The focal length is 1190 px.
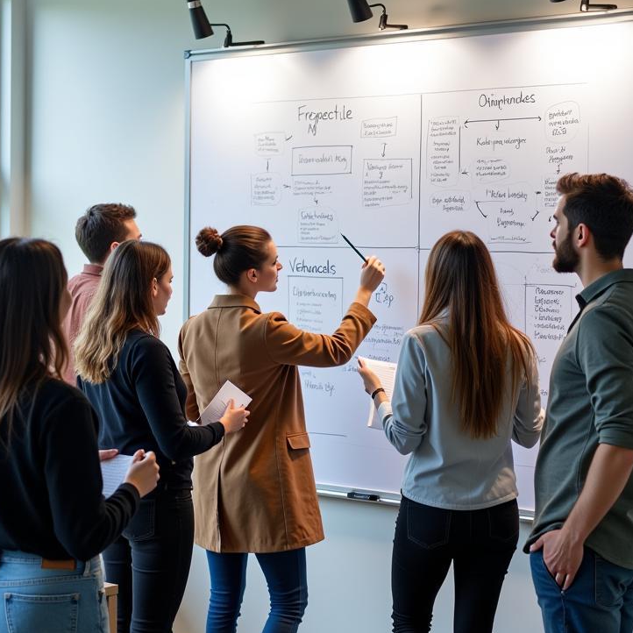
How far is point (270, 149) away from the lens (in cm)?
449

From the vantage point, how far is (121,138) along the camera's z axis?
4.99m

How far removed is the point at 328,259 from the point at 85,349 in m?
1.30

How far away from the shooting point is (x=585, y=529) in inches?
102

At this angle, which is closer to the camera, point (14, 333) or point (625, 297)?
point (14, 333)

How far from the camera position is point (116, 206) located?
3935 mm

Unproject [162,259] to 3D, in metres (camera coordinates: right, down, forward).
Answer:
(-0.42, -0.16, 3.29)

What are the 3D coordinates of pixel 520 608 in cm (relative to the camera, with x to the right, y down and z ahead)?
(68, 97, 394)

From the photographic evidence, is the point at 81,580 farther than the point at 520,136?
No

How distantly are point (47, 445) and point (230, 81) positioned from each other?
107 inches

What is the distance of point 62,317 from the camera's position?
224cm

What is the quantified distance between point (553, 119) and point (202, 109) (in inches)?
59.1

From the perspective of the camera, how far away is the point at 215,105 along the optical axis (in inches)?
183

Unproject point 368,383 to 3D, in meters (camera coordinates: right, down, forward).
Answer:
(0.16, 0.20, 3.59)

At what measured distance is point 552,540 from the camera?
264 cm

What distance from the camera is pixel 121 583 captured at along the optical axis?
136 inches

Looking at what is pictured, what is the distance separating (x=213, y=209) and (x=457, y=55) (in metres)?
1.18

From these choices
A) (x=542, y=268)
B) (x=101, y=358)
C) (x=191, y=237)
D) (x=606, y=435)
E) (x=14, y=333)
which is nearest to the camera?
(x=14, y=333)

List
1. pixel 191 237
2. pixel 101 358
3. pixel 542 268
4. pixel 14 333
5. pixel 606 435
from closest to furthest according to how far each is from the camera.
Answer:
pixel 14 333 < pixel 606 435 < pixel 101 358 < pixel 542 268 < pixel 191 237

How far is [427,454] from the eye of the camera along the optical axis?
319 cm

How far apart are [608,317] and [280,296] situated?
204cm

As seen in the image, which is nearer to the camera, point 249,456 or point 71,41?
point 249,456

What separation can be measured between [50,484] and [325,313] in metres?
2.30
